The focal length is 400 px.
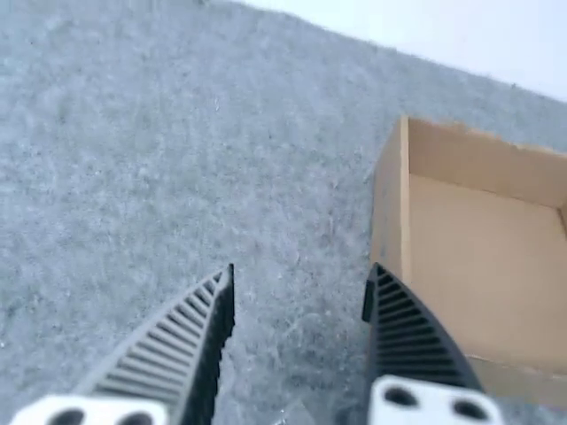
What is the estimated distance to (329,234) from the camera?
23.8 cm

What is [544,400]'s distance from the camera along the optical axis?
0.198 m

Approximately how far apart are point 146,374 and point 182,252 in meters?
0.145

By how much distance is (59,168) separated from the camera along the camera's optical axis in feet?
0.809

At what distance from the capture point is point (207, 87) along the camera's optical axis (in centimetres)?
29.0

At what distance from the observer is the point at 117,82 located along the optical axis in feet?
0.939

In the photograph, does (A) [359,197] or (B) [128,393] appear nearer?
(B) [128,393]

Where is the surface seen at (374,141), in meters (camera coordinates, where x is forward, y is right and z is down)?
(0.296, 0.068, -0.055)

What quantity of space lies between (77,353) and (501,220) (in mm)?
264

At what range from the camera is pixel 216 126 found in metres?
0.272

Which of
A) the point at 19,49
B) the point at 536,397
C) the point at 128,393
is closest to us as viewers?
the point at 128,393

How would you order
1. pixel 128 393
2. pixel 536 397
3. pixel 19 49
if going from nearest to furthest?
pixel 128 393 → pixel 536 397 → pixel 19 49

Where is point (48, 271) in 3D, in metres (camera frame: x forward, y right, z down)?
(0.213, -0.124, 0.030)

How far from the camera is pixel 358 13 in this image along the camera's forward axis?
37.9 cm

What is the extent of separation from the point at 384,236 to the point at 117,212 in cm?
15.4

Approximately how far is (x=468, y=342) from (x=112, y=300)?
0.192m

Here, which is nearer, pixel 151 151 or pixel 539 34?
pixel 151 151

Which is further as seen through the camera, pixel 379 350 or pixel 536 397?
pixel 536 397

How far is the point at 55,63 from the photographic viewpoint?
0.291 metres

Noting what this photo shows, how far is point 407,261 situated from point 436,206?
0.339 feet

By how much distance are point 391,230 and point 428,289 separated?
0.050m

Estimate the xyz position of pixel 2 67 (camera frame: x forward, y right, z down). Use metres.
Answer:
(0.283, -0.199, -0.105)

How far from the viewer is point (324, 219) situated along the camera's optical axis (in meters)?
0.243
